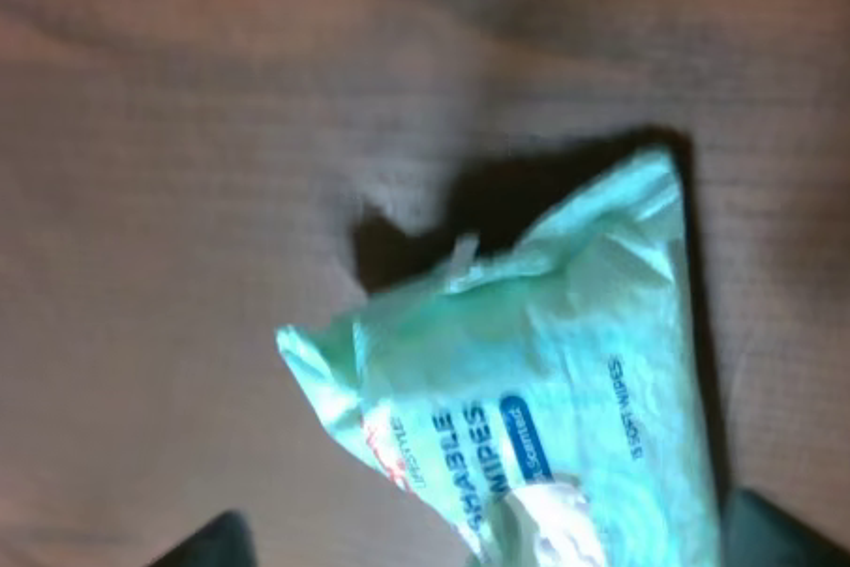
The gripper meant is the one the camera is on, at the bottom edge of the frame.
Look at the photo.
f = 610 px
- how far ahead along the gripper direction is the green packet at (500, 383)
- 18 millimeters
